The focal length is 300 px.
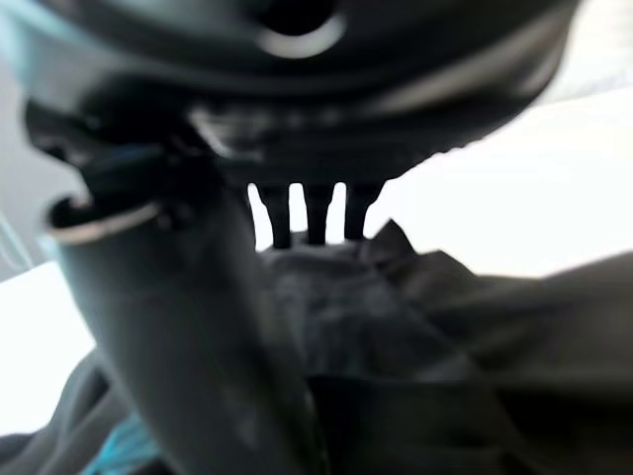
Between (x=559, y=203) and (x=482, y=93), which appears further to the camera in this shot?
(x=559, y=203)

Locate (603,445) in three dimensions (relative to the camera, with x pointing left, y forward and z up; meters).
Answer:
(-0.088, 0.089, -0.061)

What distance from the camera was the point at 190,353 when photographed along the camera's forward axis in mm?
64

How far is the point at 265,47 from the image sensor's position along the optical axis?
0.06 meters

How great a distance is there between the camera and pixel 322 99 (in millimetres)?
67

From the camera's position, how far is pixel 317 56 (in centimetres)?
6.4

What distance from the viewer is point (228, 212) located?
0.230 feet

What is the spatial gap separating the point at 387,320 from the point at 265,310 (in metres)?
0.08

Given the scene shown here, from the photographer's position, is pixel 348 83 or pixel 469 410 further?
pixel 469 410

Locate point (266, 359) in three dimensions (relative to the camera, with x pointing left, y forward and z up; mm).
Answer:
(12, 70, -26)

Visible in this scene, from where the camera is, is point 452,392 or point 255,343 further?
point 452,392

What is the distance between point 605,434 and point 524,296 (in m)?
0.06

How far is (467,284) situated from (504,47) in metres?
0.11

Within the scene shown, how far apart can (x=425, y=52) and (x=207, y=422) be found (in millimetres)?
94

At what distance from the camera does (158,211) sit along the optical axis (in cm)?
6.2

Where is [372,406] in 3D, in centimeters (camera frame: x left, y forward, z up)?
(-1.8, 9.7, -5.1)

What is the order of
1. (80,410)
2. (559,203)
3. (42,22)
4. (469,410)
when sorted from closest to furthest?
(42,22)
(469,410)
(80,410)
(559,203)

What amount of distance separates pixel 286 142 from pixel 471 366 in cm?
10.2

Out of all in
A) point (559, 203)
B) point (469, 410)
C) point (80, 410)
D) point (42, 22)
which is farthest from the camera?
point (559, 203)

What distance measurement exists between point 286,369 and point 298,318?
7.3 centimetres

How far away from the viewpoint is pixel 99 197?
2.49 inches

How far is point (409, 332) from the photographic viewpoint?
12.9cm

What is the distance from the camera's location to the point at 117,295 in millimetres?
61
